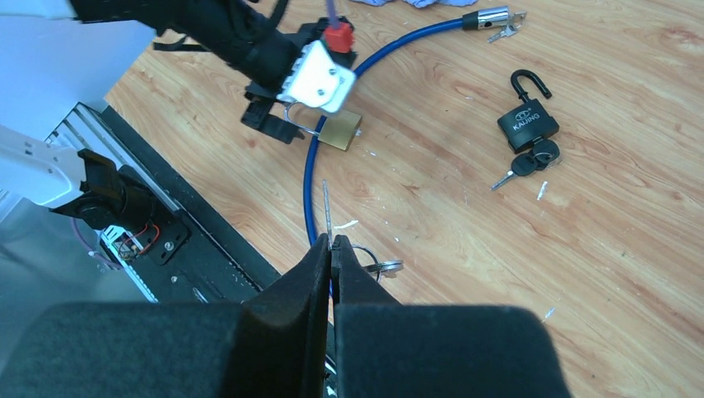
Pixel x=589, y=378 sits 37.1cm from the camera.
The real-world distance between pixel x=589, y=378 and pixel x=413, y=196 is approximately 27.5cm.
Straight-line distance, pixel x=510, y=152 to pixel x=525, y=259: 13.7cm.
Along the camera's viewing axis, pixel x=525, y=259 is 41.8cm out.
The camera is separated from pixel x=510, y=152 by 45.6cm.
As far as I can tell, pixel x=414, y=29 is 54.2cm from the camera.
The distance from the camera to pixel x=453, y=171 is 46.8cm.
